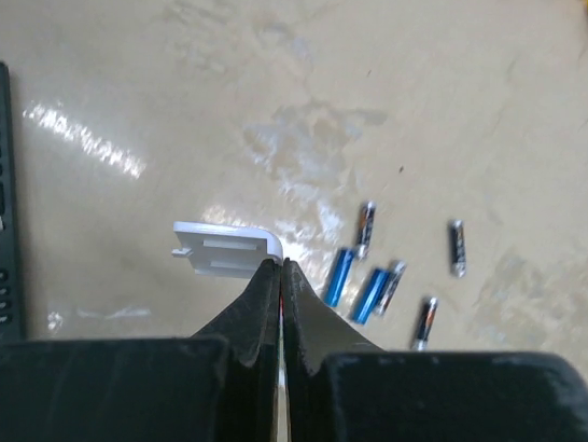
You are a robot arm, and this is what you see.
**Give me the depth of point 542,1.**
Approx. 15 inches.

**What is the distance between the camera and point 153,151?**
Approx. 11 inches.

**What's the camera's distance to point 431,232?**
Approx. 13 inches.

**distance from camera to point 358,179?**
Approx. 13 inches.

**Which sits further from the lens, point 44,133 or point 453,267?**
Point 453,267.

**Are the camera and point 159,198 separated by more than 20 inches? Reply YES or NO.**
NO.

